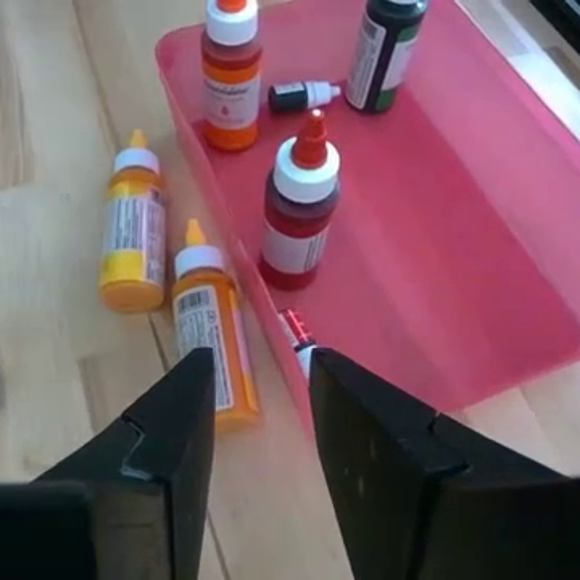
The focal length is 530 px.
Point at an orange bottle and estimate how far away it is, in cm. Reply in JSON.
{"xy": [231, 49], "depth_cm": 28.0}
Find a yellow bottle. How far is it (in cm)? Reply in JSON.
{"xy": [205, 305], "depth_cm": 26.3}
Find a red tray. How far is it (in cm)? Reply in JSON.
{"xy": [503, 266], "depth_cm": 30.7}
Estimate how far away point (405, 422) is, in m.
0.072
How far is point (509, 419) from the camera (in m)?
0.268
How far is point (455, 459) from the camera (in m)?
0.062
